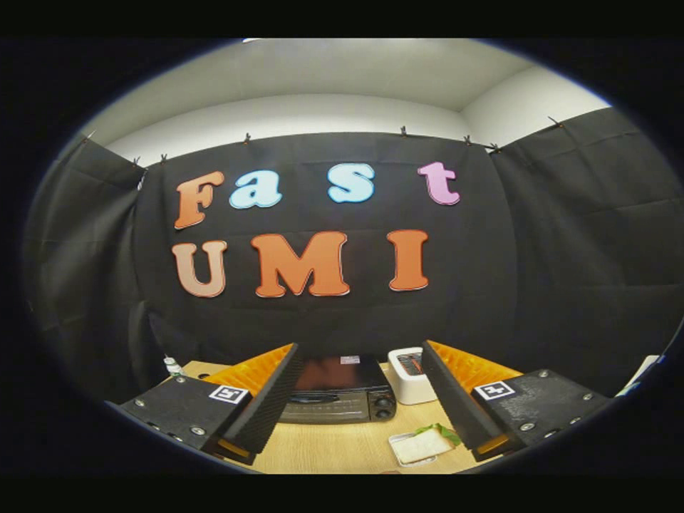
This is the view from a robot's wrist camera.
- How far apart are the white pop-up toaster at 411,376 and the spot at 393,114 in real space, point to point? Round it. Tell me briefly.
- 1.79 meters
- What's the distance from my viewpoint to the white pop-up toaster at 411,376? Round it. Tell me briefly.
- Looks like 0.51 meters.
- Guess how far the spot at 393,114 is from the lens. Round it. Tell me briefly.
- 1.37 meters from the camera.
